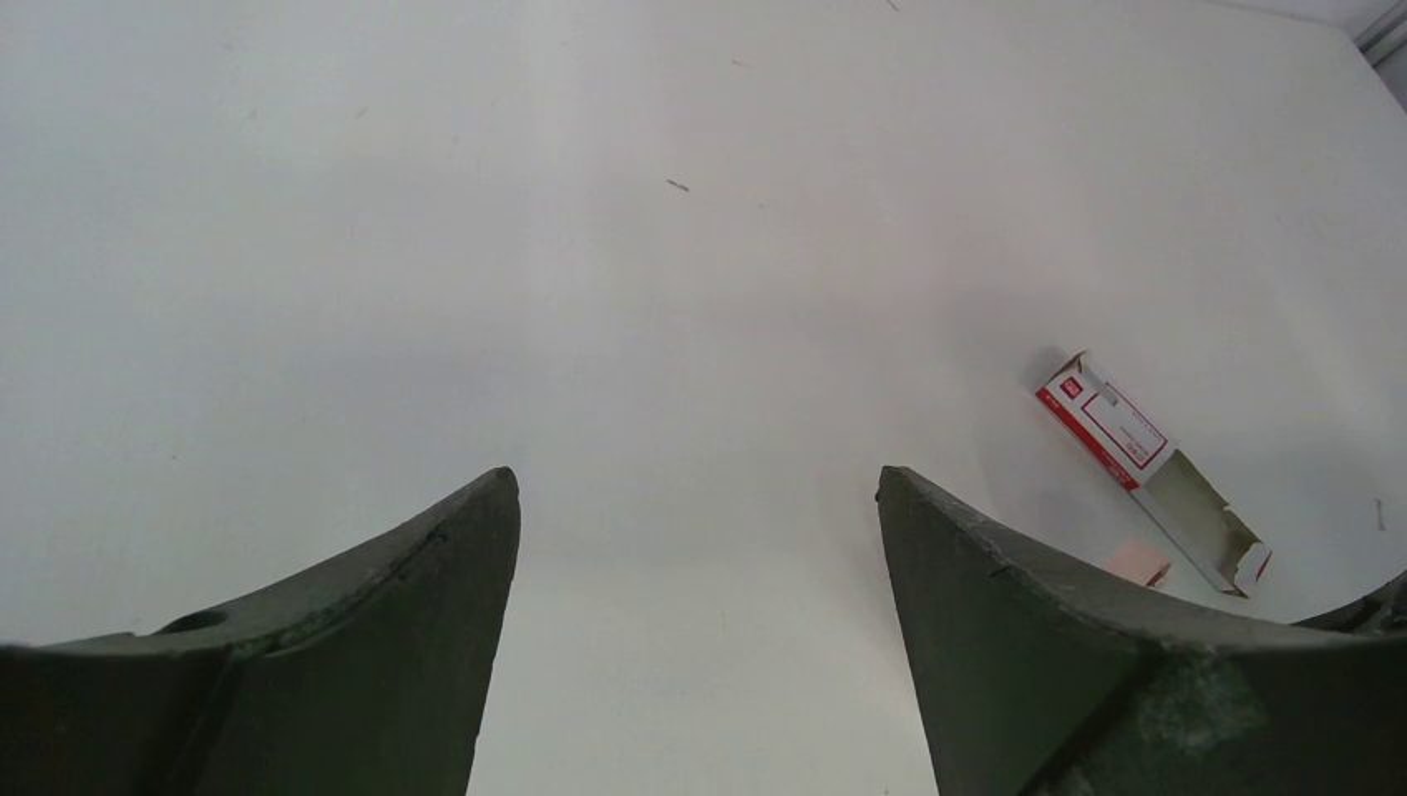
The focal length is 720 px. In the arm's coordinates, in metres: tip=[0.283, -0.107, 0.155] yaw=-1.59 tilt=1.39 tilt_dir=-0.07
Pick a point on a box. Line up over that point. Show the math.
Box: pixel (1140, 455)
Going straight down, the gripper lands at: (608, 626)
Gap right in the image ≈ 0.260 m
Gap up in the image ≈ 0.092 m
Image right, in the arm's axes = (cos(yaw), sin(yaw)) = (cos(-1.59), sin(-1.59)) = (-0.019, -1.000)
Image up, in the arm's axes = (-sin(yaw), cos(yaw)) = (1.000, -0.019)
Move = gap right × image right + gap up × image up = 0.260 × (-0.019, -1.000) + 0.092 × (1.000, -0.019) = (0.087, -0.262) m
Goal = tip + move = (0.283, -0.107) + (0.087, -0.262) = (0.370, -0.369) m
Length of the move = √(0.087² + (-0.262)²) = 0.276 m
Lined up already (within 0.02 m)? 0.276 ≥ 0.02, so no
